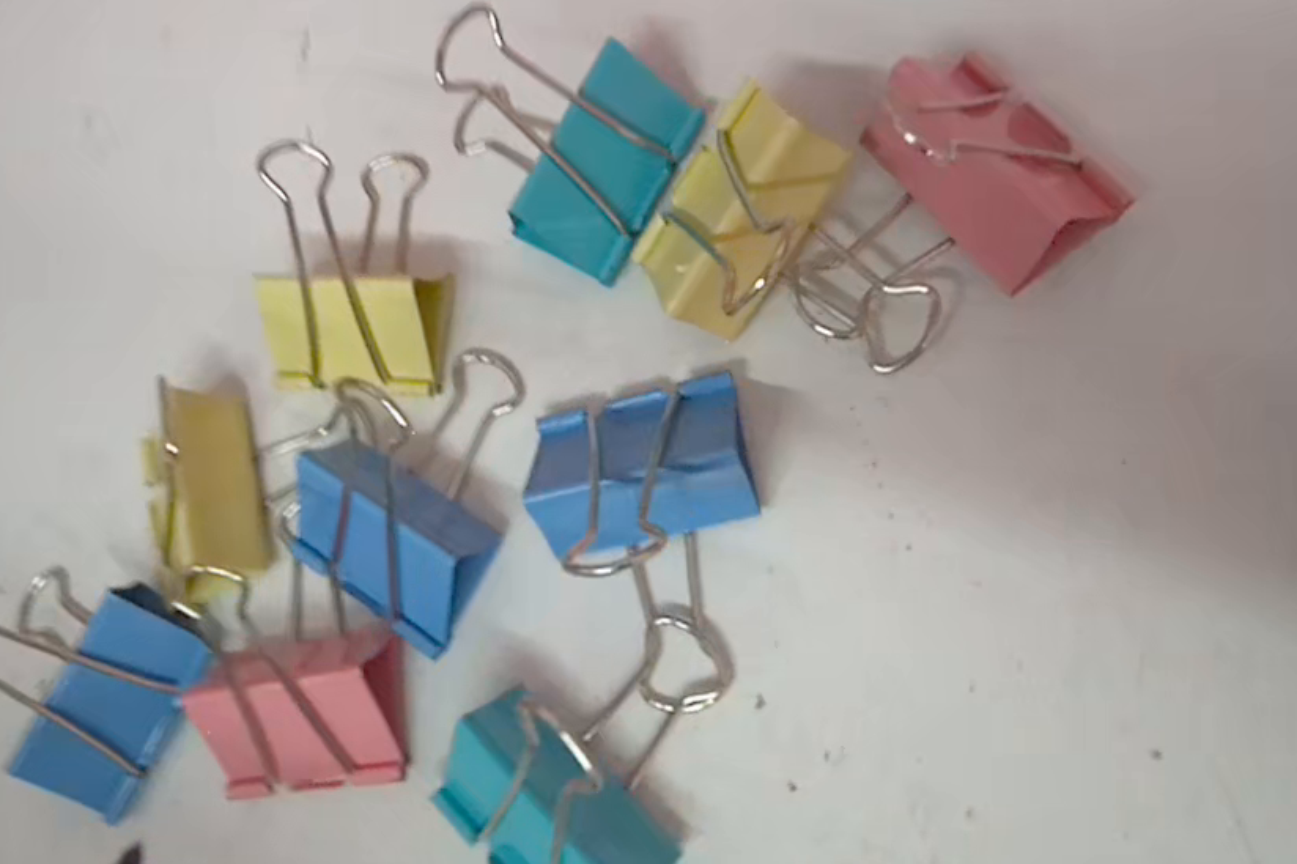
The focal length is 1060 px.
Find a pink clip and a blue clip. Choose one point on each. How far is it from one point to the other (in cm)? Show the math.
Pink clip: at (995, 170), depth ≈ 23.5 cm
Blue clip: at (638, 479), depth ≈ 24.6 cm
Difference across the image ≈ 10.2 cm
Depth difference = 24.6 − 23.5 = 1.1 cm
Total distance = √(difference across the image² + depth difference²) = √(10.2² + 1.1²) = 10.3 cm
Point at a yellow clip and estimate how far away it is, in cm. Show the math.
Location: (786, 158)
Edge pixels: (671, 313), (800, 121)
Apparent size = √((800 − 671)² + (313 − 121)²) = 231 px
Real size ≈ 5.2 cm
Depth = focal length × real size / apparent size = 1060 × 5.2 / 231 = 23.9 cm
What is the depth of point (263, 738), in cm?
27.0
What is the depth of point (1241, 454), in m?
0.220
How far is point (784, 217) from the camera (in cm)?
25.2
